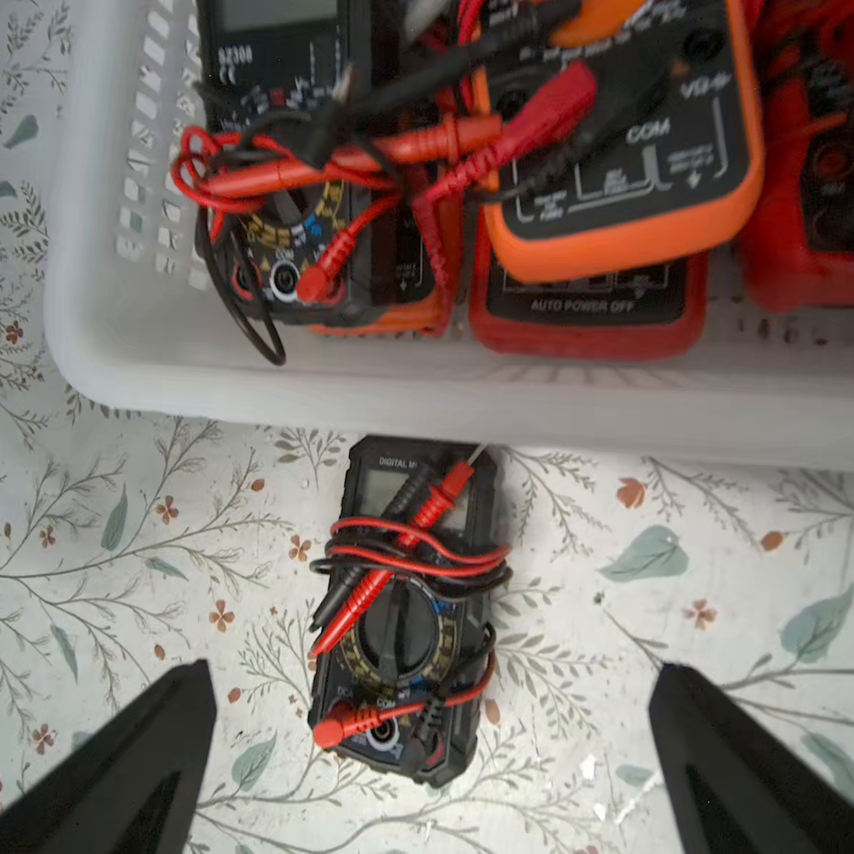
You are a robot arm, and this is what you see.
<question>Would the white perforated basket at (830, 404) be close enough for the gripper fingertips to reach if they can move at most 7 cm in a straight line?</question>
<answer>no</answer>
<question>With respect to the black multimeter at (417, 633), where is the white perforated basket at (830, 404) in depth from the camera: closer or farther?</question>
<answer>closer</answer>
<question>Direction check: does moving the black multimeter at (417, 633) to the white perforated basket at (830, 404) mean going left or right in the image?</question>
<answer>right</answer>
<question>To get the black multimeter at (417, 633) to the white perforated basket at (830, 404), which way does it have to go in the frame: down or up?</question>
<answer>up</answer>
